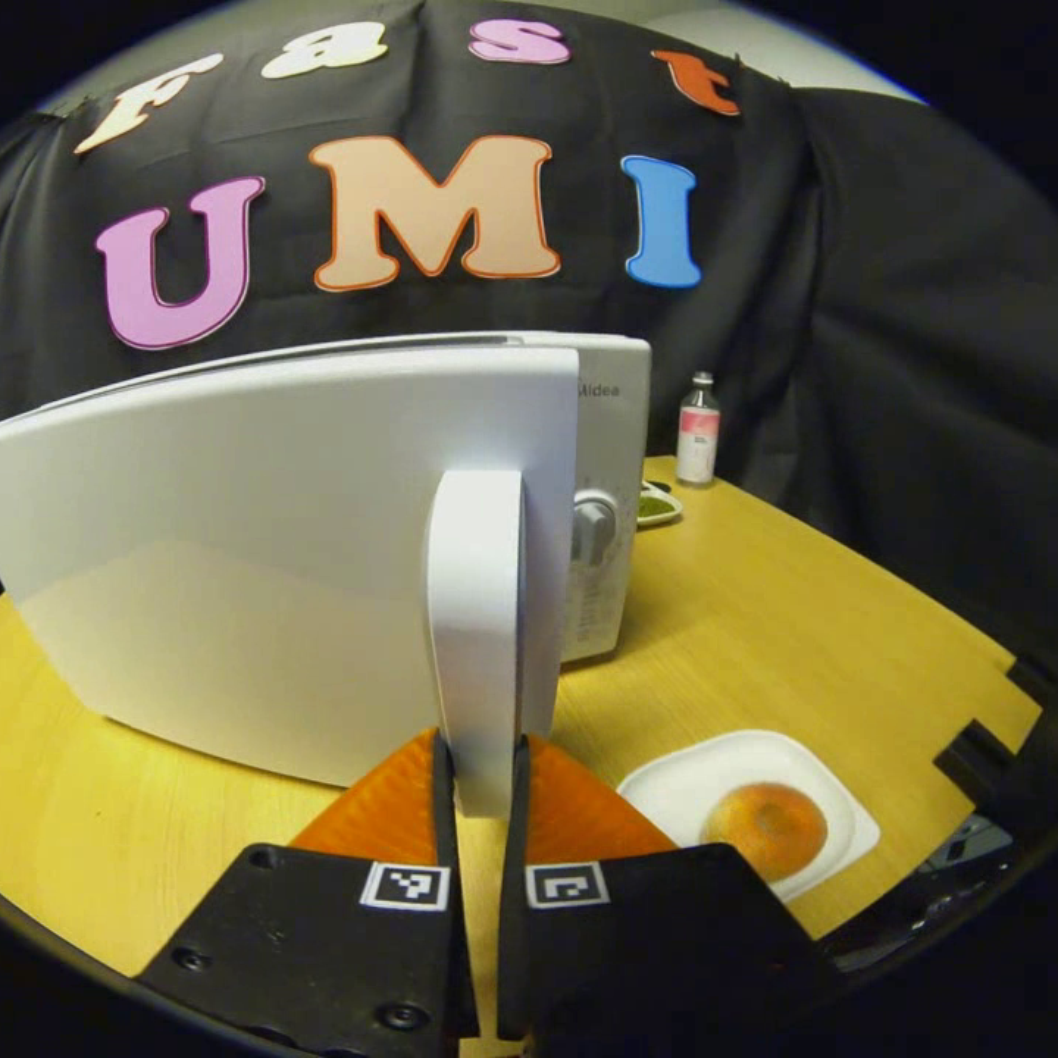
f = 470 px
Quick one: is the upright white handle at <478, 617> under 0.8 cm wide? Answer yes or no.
No

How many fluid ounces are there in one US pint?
16 fluid ounces

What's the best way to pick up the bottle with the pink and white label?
Grip it gently but firmly around the middle and keep it upright so it doesn't tip or spill.

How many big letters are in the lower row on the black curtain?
Three letters

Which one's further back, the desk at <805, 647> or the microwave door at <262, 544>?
The desk

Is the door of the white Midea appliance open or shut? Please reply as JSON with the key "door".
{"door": "open"}

